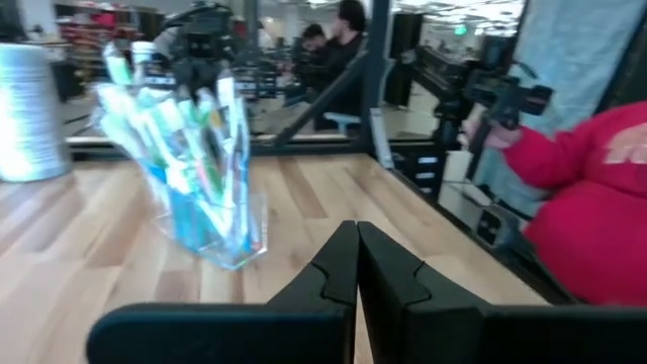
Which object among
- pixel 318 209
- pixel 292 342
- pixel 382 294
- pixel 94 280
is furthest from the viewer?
pixel 318 209

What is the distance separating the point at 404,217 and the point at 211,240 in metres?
0.247

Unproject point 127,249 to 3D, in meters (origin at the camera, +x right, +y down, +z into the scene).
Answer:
(-0.211, 0.069, 0.346)

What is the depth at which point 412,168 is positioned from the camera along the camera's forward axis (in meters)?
0.876

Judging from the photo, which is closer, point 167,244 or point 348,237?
point 348,237

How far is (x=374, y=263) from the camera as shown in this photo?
7.8 cm

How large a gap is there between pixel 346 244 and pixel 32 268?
0.372 metres

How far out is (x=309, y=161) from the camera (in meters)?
0.607

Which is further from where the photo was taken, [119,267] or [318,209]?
[318,209]

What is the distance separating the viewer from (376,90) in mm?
724

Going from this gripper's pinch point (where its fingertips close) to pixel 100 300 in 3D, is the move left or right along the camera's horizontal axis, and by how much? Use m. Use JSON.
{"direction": "left", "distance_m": 0.206}

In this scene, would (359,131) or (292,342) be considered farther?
(359,131)

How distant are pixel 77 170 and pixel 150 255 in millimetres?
288

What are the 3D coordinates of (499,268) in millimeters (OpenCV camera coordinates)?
(189, 90, 352)

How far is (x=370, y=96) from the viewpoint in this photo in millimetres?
729

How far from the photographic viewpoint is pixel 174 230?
0.379 metres

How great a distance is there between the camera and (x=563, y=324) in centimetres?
3.5

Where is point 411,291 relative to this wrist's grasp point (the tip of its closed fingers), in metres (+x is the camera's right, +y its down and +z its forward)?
(0.006, 0.001, -0.047)

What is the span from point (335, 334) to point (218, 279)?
307 millimetres

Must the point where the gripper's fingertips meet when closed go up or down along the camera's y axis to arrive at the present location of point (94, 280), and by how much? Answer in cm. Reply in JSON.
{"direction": "down", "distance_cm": 7.0}

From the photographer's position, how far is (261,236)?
1.259 ft

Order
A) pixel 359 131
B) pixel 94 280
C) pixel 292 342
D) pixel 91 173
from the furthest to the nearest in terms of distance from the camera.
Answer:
pixel 359 131 > pixel 91 173 > pixel 94 280 > pixel 292 342

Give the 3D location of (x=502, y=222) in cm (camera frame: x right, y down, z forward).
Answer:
(22.0, 4.7, 40.3)

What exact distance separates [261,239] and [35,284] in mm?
208

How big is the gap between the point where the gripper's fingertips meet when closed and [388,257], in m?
0.032

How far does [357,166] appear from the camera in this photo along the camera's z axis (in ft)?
1.944

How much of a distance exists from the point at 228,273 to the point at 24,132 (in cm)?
41.7
